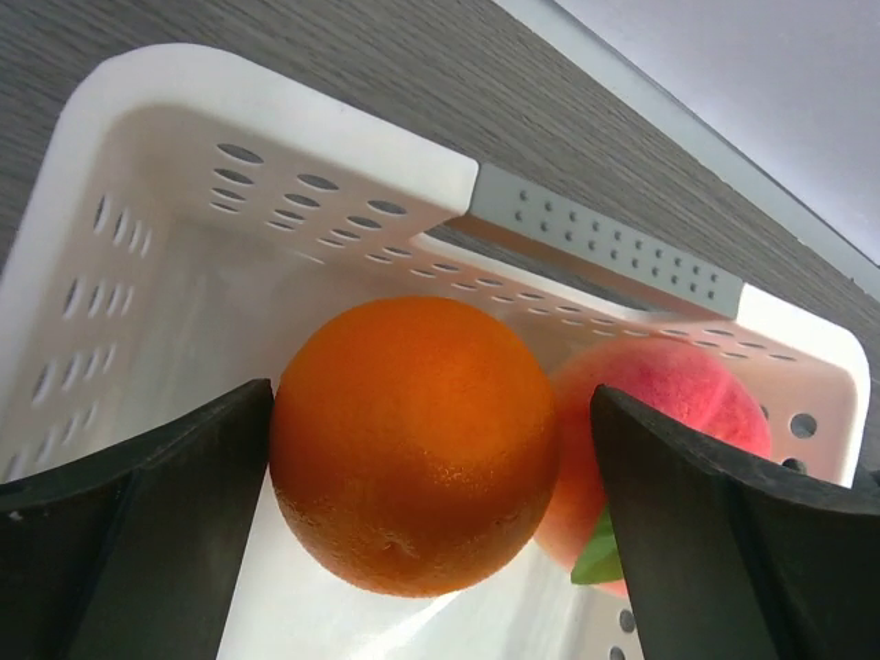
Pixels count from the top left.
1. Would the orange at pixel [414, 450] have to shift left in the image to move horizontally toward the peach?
no
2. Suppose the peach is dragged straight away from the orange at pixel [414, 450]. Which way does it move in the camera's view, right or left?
right
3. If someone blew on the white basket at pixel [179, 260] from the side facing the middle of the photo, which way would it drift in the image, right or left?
left
